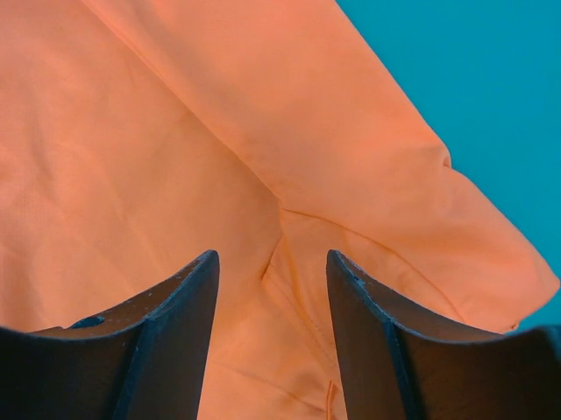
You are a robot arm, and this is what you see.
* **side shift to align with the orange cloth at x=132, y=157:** 8.3 cm to the left
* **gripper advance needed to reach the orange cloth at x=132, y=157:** 7.4 cm
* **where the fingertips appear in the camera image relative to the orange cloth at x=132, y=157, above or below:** below
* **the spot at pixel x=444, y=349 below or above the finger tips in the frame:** below
